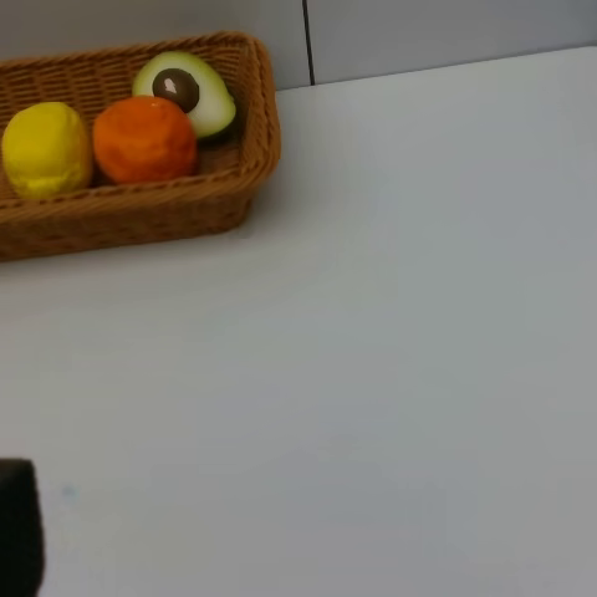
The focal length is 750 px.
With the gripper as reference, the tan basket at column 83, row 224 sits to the left.
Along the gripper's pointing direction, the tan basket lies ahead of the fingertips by 39.6 centimeters.
